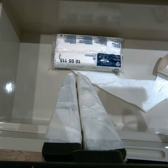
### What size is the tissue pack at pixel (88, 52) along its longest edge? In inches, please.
roughly 7.8in

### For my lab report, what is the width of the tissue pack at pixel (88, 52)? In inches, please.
roughly 4.1in

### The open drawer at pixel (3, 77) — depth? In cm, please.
roughly 37.3cm

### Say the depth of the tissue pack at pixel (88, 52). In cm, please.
roughly 43.6cm

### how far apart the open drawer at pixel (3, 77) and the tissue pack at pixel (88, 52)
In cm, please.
roughly 23.8cm

